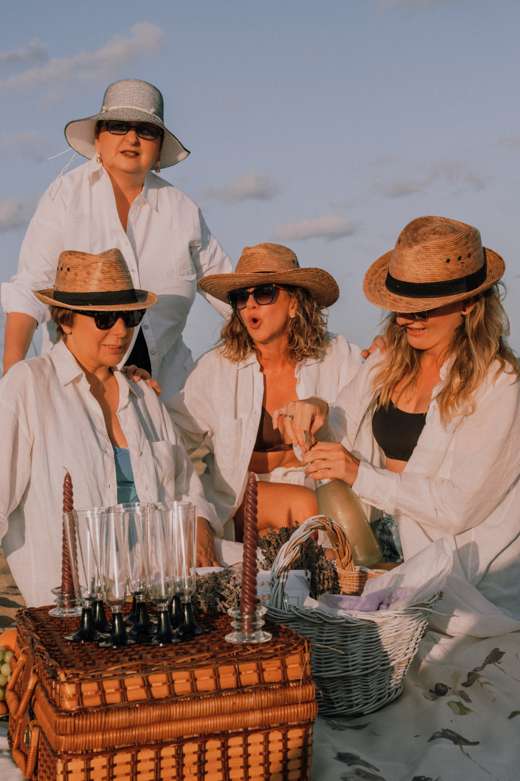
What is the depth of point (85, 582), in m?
1.382
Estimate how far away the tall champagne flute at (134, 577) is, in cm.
150.2
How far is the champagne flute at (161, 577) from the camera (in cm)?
139.9
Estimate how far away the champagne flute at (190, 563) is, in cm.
144.5
